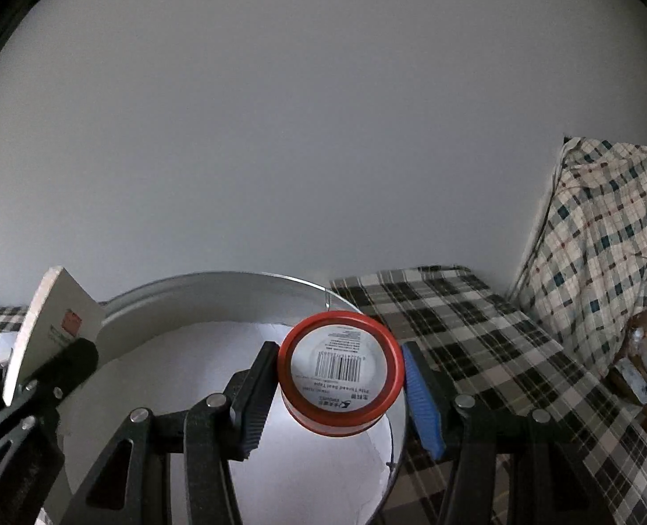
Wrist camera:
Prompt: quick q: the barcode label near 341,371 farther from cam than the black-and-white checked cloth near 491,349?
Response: No

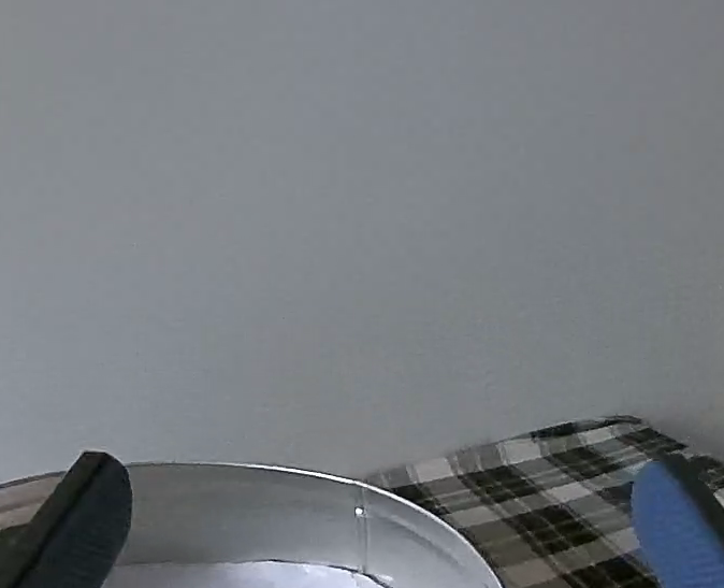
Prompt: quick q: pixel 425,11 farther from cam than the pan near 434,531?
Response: Yes

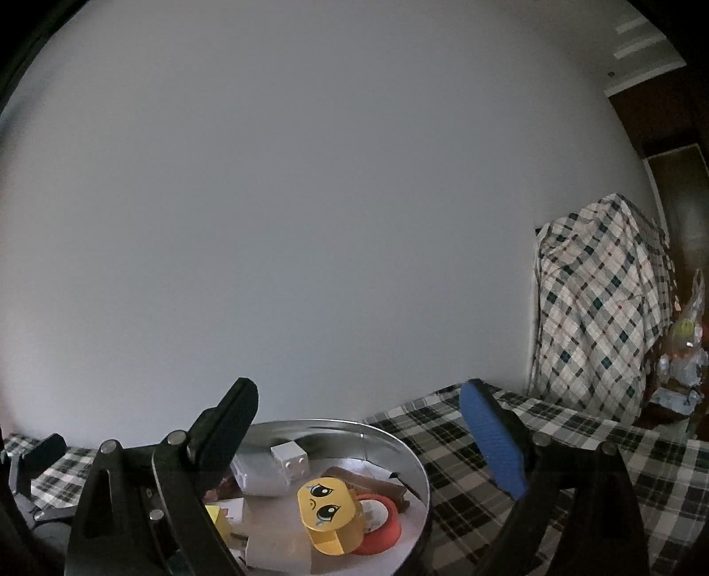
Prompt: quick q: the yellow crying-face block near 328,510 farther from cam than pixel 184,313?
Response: No

